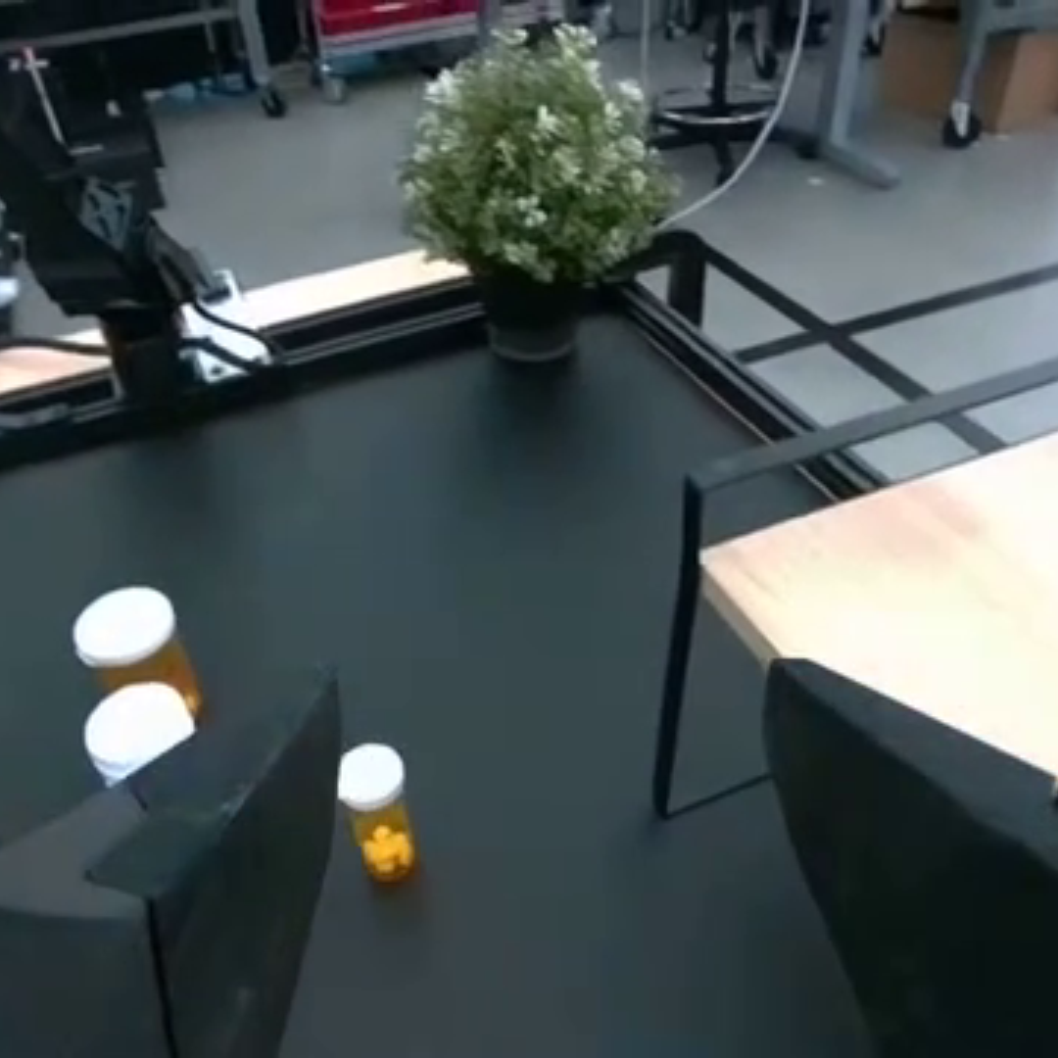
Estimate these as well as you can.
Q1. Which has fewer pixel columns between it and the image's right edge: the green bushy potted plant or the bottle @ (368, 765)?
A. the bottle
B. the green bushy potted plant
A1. B

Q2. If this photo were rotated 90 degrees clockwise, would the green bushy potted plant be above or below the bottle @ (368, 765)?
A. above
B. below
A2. B

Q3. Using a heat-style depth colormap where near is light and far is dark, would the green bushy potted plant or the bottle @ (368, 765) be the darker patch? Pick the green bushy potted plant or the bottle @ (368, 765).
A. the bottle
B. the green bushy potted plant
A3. B

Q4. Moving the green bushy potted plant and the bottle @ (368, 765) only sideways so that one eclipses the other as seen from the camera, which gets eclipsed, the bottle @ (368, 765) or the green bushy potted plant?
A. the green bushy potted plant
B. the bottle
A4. A

